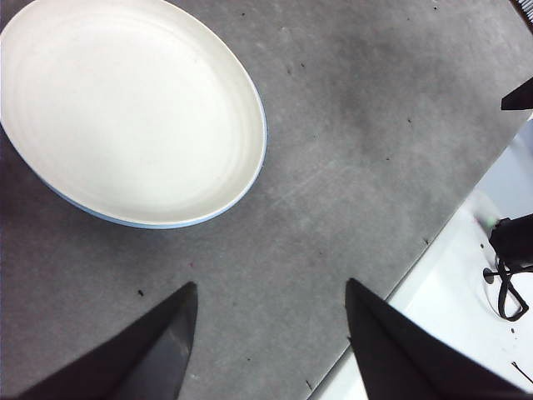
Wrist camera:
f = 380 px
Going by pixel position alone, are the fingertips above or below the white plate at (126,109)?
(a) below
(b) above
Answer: a
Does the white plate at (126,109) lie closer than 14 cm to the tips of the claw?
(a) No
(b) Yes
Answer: a
